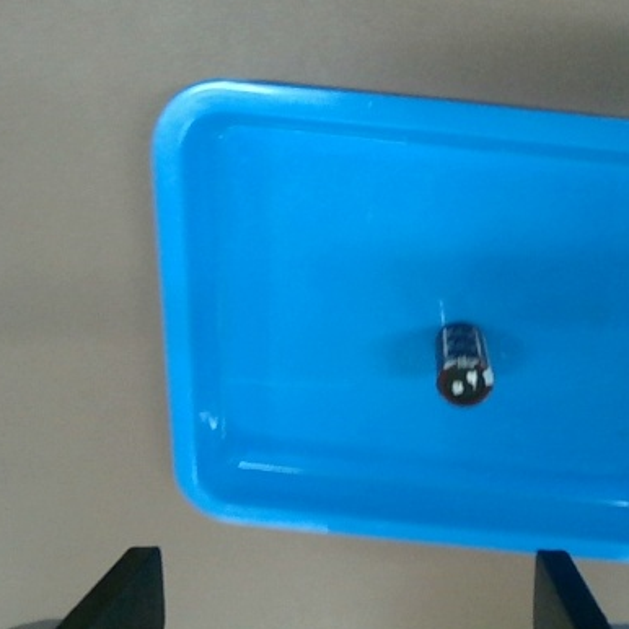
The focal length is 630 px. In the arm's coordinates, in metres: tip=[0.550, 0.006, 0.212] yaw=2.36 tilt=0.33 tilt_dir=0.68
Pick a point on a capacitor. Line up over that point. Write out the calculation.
Capacitor: pixel (465, 370)
Spot straight below the gripper: (382, 300)
Offset right in the image ≈ 0.044 m
Offset up in the image ≈ -0.024 m
Image right, in the arm's axes = (cos(yaw), sin(yaw)) = (cos(2.36), sin(2.36)) = (-0.710, 0.704)
Image up, in the arm's axes = (-sin(yaw), cos(yaw)) = (-0.704, -0.710)
Move = offset right * image right + offset up * image up = 0.044 * (-0.710, 0.704) + (-0.024) * (-0.704, -0.710) = (-0.014, 0.048) m
Goal = tip + move = (0.550, 0.006) + (-0.014, 0.048) = (0.536, 0.054) m
Distance to move = sqrt((-0.014)^2 + 0.048^2) = 0.050 m
Lined up to begin with (within 0.02 m)? 0.050 >= 0.02, so no
